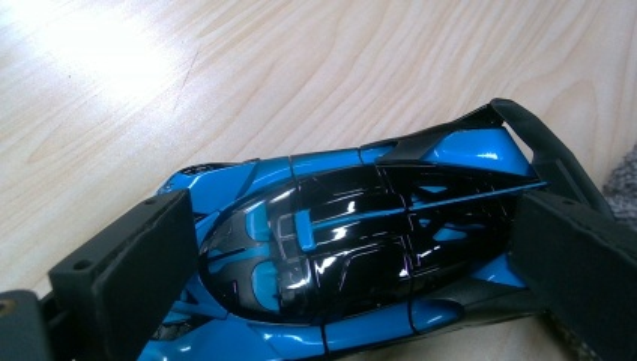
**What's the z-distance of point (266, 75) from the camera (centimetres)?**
Point (266, 75) is at a depth of 16.5 centimetres.

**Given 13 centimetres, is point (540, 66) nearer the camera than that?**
Nope

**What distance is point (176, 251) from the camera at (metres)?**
The range from the camera to point (176, 251) is 0.077 metres.

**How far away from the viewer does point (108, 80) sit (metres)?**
In this image, the depth of point (108, 80) is roughly 0.161 metres.

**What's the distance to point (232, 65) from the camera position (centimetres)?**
Point (232, 65) lies at roughly 16.8 centimetres from the camera.

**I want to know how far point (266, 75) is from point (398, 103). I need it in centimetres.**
The direct distance between point (266, 75) and point (398, 103) works out to 6.7 centimetres.

